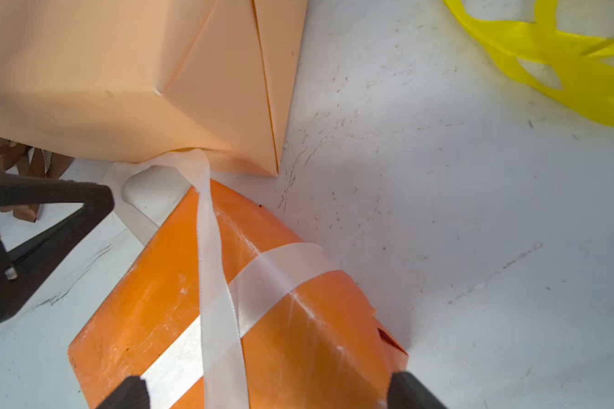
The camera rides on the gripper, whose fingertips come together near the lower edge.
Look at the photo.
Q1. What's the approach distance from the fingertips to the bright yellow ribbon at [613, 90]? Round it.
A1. About 4 in, forward only.

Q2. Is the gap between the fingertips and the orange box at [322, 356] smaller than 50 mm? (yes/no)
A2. Yes

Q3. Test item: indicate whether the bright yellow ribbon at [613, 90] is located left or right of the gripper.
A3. Going by the photo, right.

